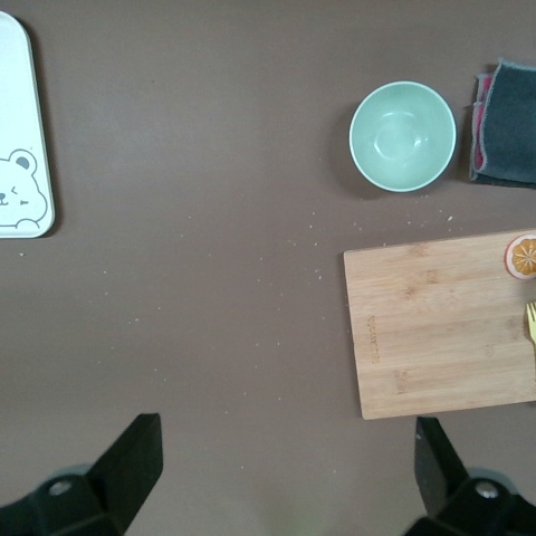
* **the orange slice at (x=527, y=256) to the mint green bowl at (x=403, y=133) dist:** 22.0 cm
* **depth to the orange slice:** 54.4 cm
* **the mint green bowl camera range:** 51.9 cm
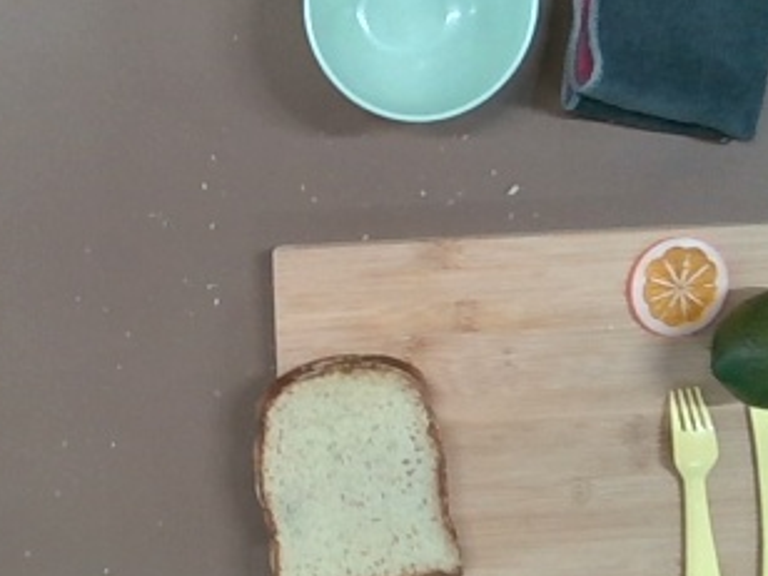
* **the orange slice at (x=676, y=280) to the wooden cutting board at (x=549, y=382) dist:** 9.2 cm
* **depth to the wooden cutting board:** 56.6 cm
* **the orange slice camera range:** 55.1 cm
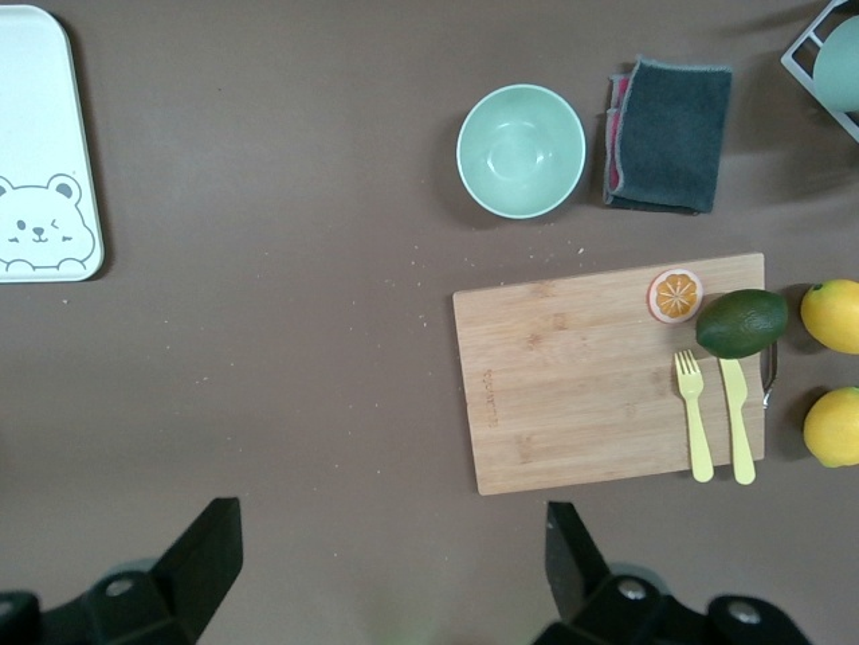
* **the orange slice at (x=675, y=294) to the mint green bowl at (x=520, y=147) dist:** 22.3 cm
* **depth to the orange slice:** 54.1 cm
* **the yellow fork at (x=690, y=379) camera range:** 55.4 cm
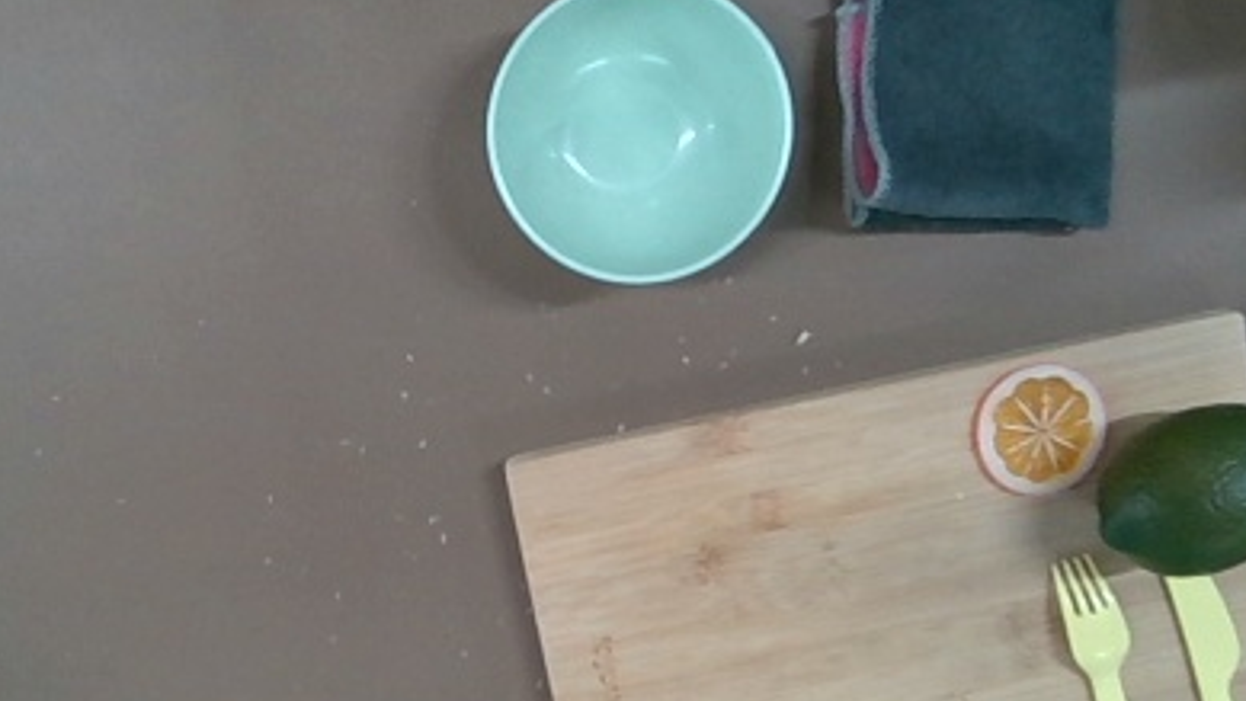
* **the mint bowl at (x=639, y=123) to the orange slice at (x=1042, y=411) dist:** 21.6 cm
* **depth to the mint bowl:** 52.3 cm
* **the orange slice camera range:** 53.5 cm
